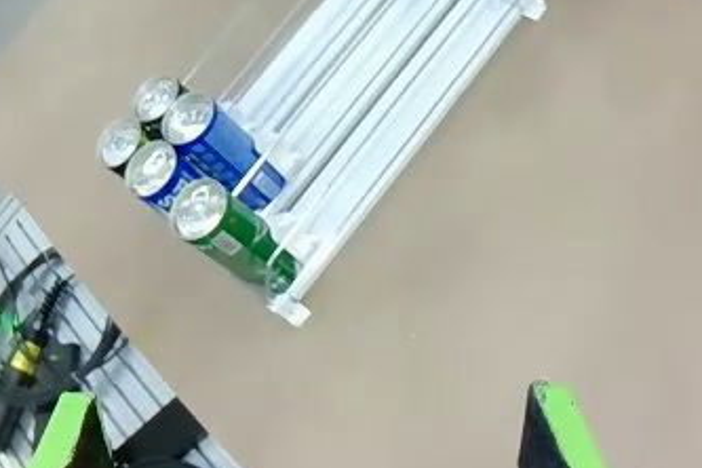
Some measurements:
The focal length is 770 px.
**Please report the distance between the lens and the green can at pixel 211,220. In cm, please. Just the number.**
57.3

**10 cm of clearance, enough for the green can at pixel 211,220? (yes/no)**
Yes

